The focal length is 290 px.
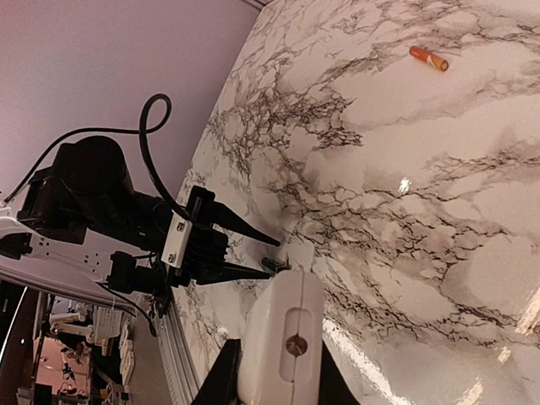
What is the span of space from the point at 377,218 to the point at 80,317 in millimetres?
1495

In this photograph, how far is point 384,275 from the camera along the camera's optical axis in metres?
0.199

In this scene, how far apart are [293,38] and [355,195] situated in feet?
1.104

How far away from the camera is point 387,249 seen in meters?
0.204

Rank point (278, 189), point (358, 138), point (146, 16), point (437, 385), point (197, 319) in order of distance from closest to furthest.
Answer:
point (437, 385), point (358, 138), point (278, 189), point (197, 319), point (146, 16)

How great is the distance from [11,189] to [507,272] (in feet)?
3.176

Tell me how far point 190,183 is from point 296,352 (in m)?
0.652

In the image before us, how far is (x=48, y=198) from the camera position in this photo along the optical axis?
24.3 cm

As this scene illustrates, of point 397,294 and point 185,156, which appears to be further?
point 185,156

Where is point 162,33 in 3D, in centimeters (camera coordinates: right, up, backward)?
(-28.4, 45.0, -66.1)

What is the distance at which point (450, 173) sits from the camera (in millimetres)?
175

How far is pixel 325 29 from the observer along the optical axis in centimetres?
37.0

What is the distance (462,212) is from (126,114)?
0.765 metres

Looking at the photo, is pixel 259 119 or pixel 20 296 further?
pixel 20 296

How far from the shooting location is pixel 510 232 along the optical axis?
0.428ft

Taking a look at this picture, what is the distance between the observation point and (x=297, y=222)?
304 mm

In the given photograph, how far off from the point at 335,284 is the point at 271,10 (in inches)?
25.47

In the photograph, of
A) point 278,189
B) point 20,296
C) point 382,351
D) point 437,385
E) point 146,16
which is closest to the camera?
point 437,385

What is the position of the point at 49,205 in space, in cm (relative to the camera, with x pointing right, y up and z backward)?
(-22.4, -0.3, -24.2)

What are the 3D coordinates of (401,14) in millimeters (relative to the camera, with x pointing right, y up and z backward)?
(140, 199, -248)

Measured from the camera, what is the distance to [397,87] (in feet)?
0.770

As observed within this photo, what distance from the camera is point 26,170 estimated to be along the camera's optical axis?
0.604 m
